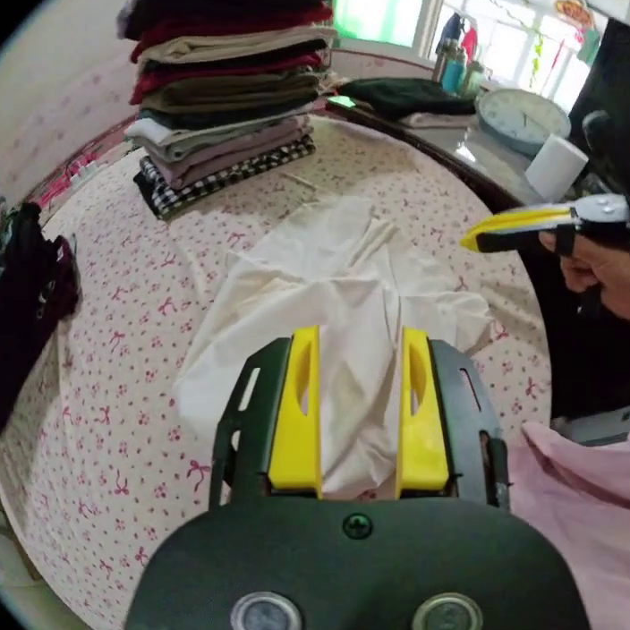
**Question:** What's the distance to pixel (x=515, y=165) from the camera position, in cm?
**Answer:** 47.3 cm.

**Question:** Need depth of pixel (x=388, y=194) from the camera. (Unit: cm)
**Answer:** 41.6 cm.

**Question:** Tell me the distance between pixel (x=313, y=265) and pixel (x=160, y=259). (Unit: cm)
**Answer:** 24.8 cm.

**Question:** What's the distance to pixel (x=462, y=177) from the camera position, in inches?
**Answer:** 18.1 in.

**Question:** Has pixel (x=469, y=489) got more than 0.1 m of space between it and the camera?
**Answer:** No.

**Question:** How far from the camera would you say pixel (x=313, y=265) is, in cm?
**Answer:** 33.0 cm.

